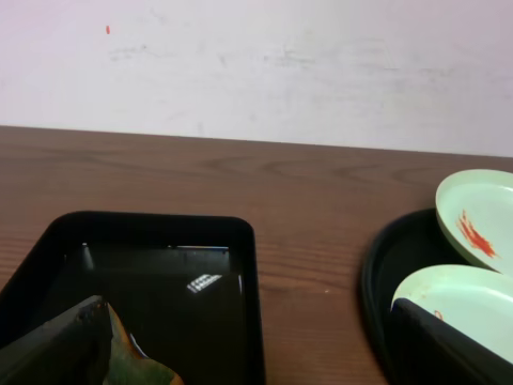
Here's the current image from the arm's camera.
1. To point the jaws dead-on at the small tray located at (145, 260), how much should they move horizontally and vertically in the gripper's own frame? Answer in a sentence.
Shift 100 mm left and 134 mm down.
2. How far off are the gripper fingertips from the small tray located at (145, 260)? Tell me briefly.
My estimate: 262 mm.
